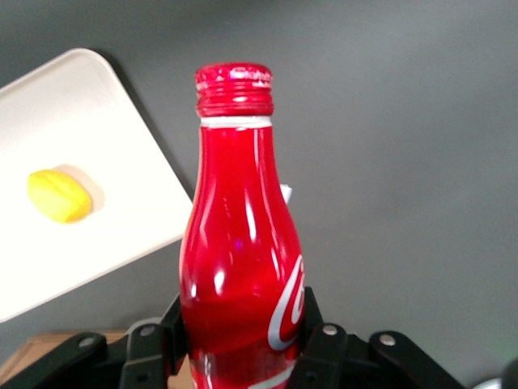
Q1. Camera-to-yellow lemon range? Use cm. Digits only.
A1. 36.2

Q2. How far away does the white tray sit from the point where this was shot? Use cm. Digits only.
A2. 38.1

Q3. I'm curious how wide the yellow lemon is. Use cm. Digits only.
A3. 5.2

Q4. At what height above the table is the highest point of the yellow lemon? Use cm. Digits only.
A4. 5.6

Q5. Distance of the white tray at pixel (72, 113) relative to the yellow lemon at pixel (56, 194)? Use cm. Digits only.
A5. 10.2

